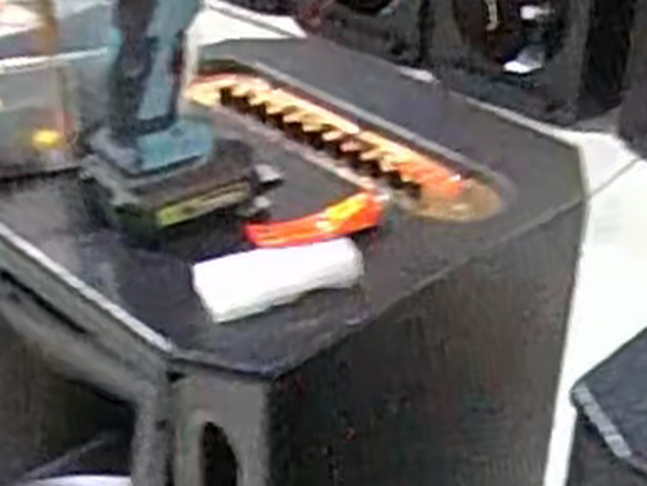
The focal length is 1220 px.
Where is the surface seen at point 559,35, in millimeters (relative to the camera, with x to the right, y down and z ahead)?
(405, -354, 2064)

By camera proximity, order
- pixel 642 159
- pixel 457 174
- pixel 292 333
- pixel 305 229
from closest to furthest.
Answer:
1. pixel 292 333
2. pixel 305 229
3. pixel 457 174
4. pixel 642 159

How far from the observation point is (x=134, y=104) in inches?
27.43

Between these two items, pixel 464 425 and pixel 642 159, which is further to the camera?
pixel 642 159

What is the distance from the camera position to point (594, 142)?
2.14 m

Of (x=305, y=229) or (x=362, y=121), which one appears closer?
(x=305, y=229)

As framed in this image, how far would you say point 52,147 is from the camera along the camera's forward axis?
765mm

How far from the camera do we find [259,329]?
0.64 meters

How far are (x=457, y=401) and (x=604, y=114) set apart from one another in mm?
1414

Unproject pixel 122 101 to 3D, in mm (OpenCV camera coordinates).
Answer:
(-114, -81, 701)

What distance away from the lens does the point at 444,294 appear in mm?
710

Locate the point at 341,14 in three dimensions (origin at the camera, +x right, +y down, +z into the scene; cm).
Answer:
(3.2, -40.9, 218.0)

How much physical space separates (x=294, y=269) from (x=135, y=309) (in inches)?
3.42

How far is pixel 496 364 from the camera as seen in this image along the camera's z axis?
77.0 centimetres

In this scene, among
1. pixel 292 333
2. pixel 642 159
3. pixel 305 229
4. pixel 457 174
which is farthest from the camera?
pixel 642 159

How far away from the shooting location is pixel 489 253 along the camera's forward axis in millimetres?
699

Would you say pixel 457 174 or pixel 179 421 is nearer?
pixel 179 421

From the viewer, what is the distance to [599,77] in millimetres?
2092

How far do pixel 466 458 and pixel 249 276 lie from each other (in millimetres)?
244

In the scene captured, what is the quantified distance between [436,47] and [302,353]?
5.311 ft

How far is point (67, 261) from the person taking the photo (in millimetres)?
703

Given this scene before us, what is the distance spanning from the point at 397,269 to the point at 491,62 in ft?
5.13

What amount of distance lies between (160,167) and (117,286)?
0.07 meters
